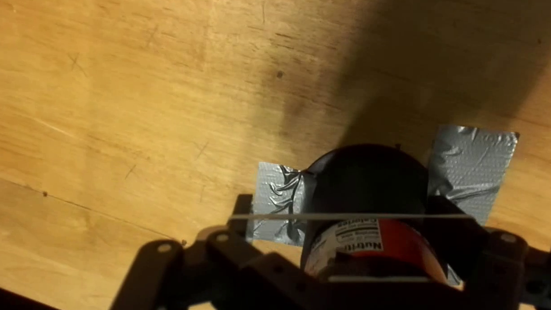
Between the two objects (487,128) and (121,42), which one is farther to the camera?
(121,42)

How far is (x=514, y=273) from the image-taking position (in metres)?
0.088

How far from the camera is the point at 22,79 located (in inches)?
10.15

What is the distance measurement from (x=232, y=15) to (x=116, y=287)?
28.2 cm

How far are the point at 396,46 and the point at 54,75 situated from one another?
246 millimetres

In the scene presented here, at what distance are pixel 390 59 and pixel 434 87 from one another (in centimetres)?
3.3

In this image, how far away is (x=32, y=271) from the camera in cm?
34.3

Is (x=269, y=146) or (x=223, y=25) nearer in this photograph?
(x=223, y=25)

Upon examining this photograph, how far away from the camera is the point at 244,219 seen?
0.427 feet

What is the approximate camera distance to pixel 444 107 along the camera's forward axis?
0.683 ft

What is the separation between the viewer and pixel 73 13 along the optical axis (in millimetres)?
230

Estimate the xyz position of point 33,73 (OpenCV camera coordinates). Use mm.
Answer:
(-185, -63, 254)

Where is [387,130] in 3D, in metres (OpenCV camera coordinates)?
(0.075, -0.016, 0.220)

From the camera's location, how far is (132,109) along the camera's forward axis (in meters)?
0.250

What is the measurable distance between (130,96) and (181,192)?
3.30 inches

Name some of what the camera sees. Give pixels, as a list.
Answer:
- pale rubber band (276, 216)

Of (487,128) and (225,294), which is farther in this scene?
(487,128)

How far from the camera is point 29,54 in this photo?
0.815 ft
